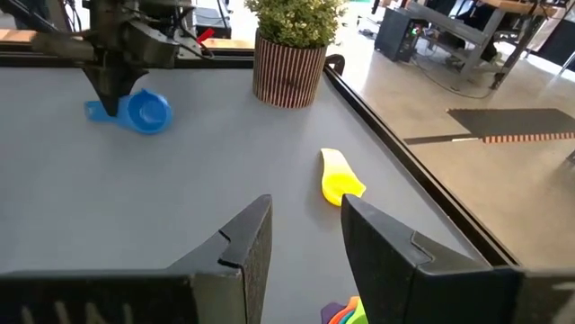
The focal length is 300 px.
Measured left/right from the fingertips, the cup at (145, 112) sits 8.5 inches left.
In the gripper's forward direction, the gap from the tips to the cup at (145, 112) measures 13.2 inches.
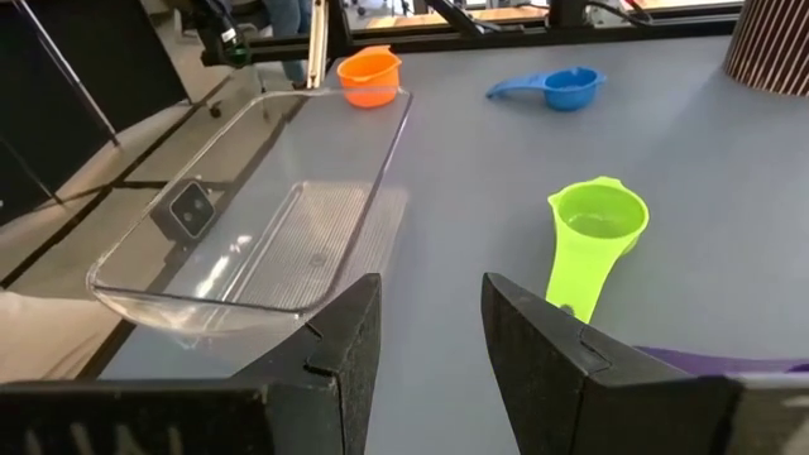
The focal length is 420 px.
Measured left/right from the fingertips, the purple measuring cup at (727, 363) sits 7.3 inches right.
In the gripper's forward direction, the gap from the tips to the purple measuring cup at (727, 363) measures 4.2 inches.
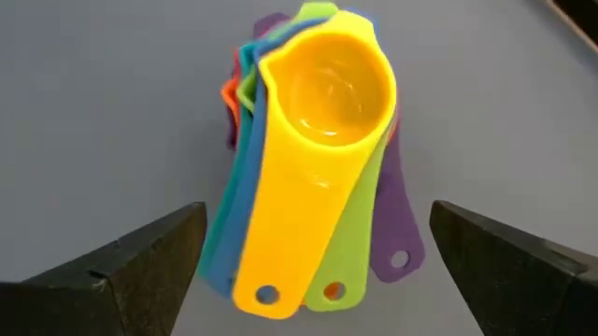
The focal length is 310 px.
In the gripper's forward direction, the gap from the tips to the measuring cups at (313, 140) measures 0.9 inches.
